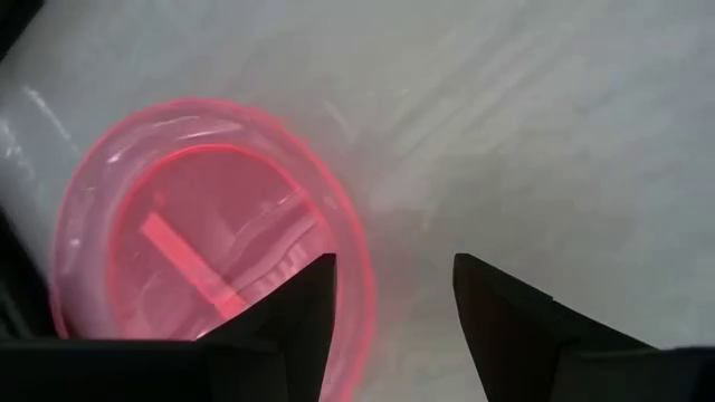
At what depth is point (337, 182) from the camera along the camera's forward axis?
6.09 inches

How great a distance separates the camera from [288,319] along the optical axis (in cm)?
6.5

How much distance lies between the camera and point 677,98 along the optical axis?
0.124 meters

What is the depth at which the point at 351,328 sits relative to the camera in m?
0.153

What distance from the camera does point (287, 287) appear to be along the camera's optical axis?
8.0 centimetres

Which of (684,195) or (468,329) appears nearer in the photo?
(468,329)

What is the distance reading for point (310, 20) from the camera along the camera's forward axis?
6.11 inches

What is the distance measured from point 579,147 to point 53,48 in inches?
10.23

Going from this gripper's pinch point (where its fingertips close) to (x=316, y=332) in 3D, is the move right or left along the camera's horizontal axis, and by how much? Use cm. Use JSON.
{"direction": "left", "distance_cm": 2.0}

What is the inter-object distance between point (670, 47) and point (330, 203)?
0.136 meters

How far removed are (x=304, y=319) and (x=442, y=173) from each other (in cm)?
9.4

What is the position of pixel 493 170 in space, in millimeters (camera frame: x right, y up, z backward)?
(51, 13, -139)

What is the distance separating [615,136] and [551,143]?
0.021m

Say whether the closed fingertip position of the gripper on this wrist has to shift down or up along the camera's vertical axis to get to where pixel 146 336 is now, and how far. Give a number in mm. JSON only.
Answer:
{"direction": "down", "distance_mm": 46}

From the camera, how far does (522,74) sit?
0.444ft

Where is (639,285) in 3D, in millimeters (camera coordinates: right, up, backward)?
(100, -29, -129)

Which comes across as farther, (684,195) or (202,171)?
(202,171)

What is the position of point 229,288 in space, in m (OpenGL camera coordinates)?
(-0.060, -0.038, -0.166)

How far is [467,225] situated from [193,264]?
0.126m

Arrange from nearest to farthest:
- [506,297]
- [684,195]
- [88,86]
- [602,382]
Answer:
[602,382] → [506,297] → [684,195] → [88,86]

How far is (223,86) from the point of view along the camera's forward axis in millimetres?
167

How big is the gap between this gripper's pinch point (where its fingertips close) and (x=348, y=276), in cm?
4.7

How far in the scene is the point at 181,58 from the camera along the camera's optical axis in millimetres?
172

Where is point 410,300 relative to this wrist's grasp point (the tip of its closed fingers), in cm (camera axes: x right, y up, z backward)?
(1.0, -2.0, -3.9)

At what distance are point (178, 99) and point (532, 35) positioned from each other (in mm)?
158

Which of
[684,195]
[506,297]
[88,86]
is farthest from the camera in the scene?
[88,86]

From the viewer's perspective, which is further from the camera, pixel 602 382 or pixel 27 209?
pixel 27 209
